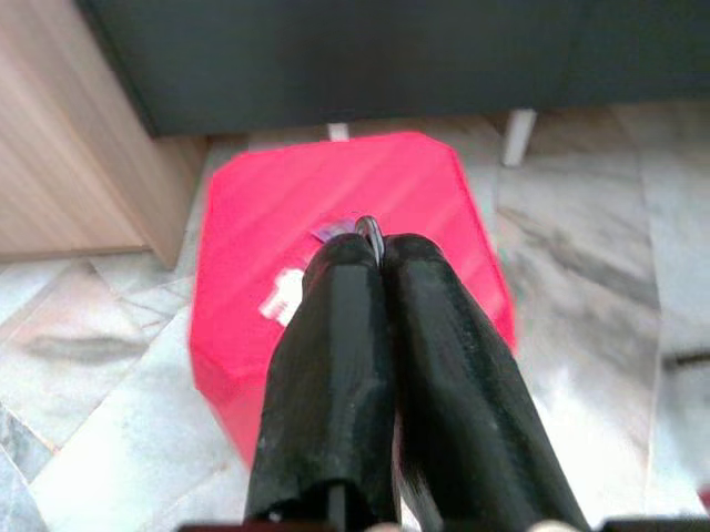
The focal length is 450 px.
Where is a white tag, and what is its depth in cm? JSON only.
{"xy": [286, 294], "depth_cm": 35.6}
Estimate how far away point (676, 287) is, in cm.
84.2
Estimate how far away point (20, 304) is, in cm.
93.4
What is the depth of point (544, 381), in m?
0.76
